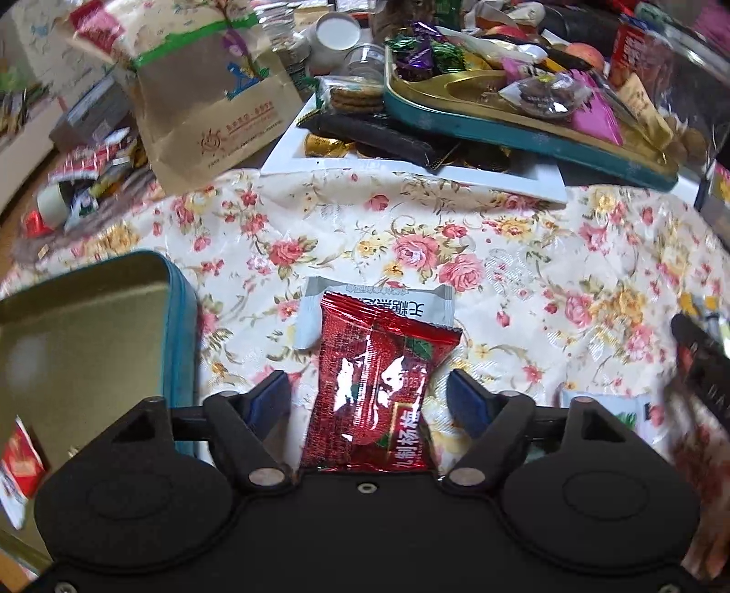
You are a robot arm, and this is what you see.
Camera distance of pixel (527,523), in centimeters?
Answer:
4.3
Pixel (615,231) — depth, in centimeters?
Answer:
19.5
Depth to pixel (162,55), please. Answer in centimeters.
Answer:
17.1
How far off is pixel (489,321) from whoever took this picture, in centimeters?
Answer:
17.2
Find the depth of pixel (509,77). Answer in centimeters.
Answer:
21.1
Estimate the camera's range to pixel (158,527). Answer in centimeters.
Answer:
3.9
